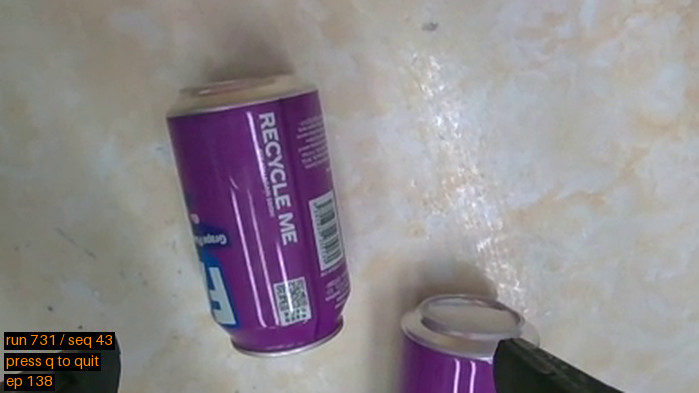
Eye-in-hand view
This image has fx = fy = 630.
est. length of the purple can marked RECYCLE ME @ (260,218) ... 114 mm
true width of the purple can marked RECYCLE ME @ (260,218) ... 61 mm
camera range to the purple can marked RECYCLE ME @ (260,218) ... 249 mm
